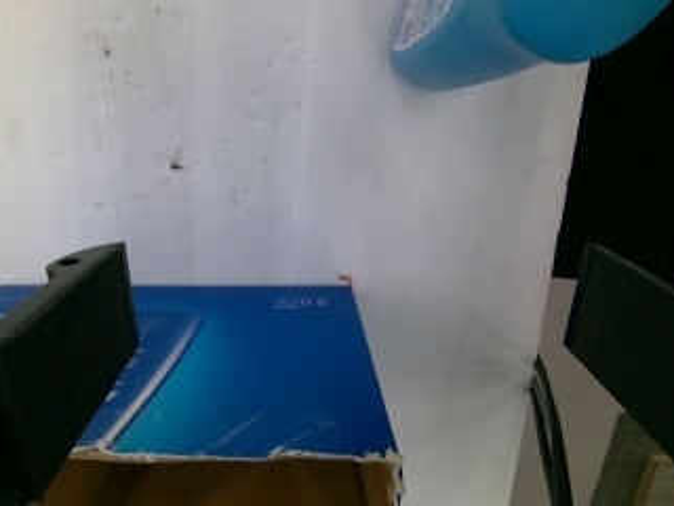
Prompt: which one is more distant the surface at (432, 437) or the white sheet located at (283, 138)
Response: The surface at (432, 437)

Prompt: which one is more distant the surface at (616, 144) or the surface at (22, 135)
Response: The surface at (616, 144)

Prompt: which one is more distant the surface at (121, 300) or the surface at (173, 441)
Response: The surface at (173, 441)

Prompt: Length of the straight line joining the surface at (451, 363) and the white sheet located at (283, 138)?
Response: 20.5 cm

Prompt: Depth estimate for the surface at (451, 363), please.
Response: 34.8 cm

Prompt: At what distance from the camera does the surface at (441, 367) appear?
Response: 34.8 cm

Prompt: what is distance between the surface at (432, 437) and the surface at (22, 135)
Response: 36.2 cm

